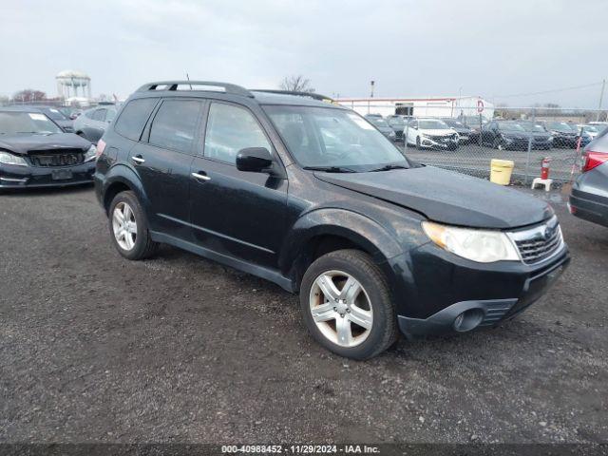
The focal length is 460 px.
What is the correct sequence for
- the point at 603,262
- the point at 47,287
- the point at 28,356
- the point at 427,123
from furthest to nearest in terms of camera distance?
1. the point at 427,123
2. the point at 603,262
3. the point at 47,287
4. the point at 28,356

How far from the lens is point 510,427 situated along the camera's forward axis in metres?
2.49

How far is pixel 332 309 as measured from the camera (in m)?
3.12

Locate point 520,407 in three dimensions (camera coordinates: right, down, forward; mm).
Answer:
(1255, 1040, 2664)

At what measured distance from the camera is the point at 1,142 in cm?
782

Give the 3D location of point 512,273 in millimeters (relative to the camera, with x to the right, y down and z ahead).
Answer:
(1212, 262, 2666)

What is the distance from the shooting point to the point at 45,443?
2287 millimetres

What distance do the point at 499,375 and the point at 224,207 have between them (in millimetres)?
2330

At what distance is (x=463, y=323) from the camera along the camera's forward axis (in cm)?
276

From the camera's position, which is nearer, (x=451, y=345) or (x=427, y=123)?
(x=451, y=345)

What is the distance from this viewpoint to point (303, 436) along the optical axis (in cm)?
240

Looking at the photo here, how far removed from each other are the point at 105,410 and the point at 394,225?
1.96 meters

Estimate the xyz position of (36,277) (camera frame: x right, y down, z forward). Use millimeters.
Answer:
(-2565, 478, 4398)

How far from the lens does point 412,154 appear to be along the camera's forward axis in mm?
14539

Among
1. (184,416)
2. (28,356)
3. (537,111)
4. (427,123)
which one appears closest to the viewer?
(184,416)

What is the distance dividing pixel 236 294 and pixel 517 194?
2.46 meters

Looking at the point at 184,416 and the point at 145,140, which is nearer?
the point at 184,416

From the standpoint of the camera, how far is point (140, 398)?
265cm

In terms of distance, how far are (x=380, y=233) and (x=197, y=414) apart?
149 centimetres

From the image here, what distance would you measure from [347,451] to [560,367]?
171 centimetres

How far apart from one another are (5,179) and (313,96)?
5948 millimetres

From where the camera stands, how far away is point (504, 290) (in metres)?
2.68
